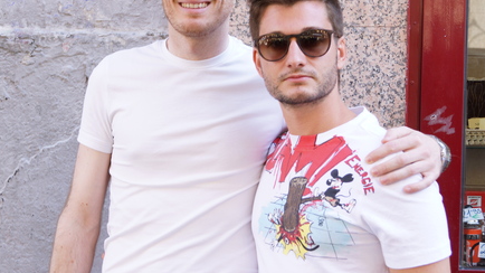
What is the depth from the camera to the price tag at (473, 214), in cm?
245.0
